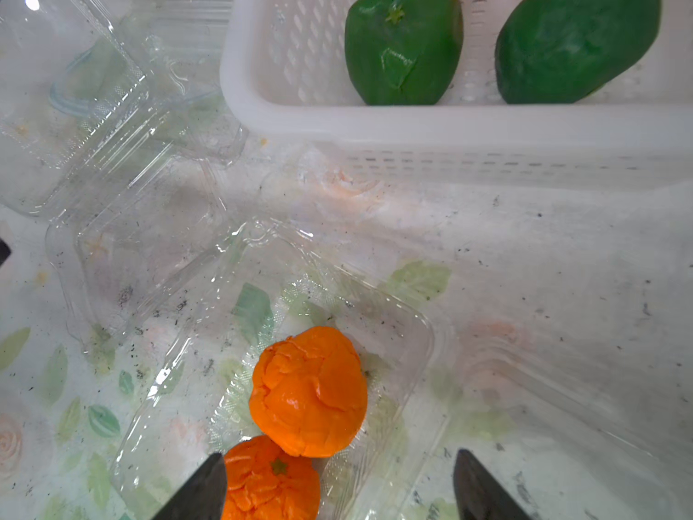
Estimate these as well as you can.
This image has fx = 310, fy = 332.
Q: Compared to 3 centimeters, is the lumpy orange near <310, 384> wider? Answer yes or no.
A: yes
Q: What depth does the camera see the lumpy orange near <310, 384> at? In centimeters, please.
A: 16.2 centimeters, roughly.
